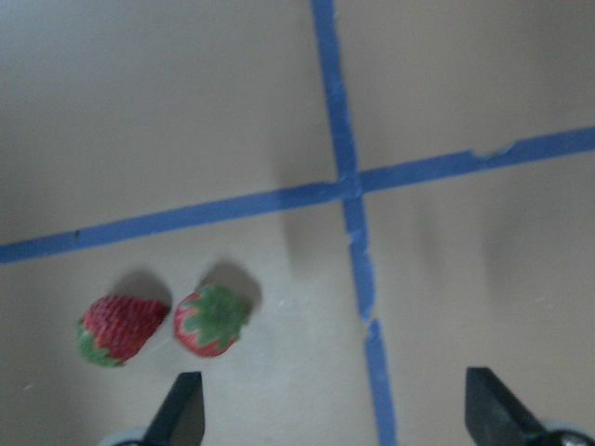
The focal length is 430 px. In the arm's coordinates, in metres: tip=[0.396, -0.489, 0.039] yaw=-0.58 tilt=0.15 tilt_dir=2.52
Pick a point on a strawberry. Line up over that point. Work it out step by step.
Strawberry: at (116, 325)
Where the gripper would land: (339, 334)
Error right in the image ≈ -0.097 m
Error up in the image ≈ 0.012 m
Image right, in the arm's axes = (cos(yaw), sin(yaw)) = (cos(-0.58), sin(-0.58)) = (0.836, -0.548)
Image up, in the arm's axes = (-sin(yaw), cos(yaw)) = (0.548, 0.836)
Move = error right · image right + error up · image up = -0.097 · (0.836, -0.548) + 0.012 · (0.548, 0.836) = (-0.075, 0.063) m
Goal = tip + move = (0.396, -0.489) + (-0.075, 0.063) = (0.321, -0.426) m
Length of the move = √((-0.075)² + 0.063²) = 0.098 m
Lined up to begin with (within 0.02 m)? 0.098 ≥ 0.02, so no
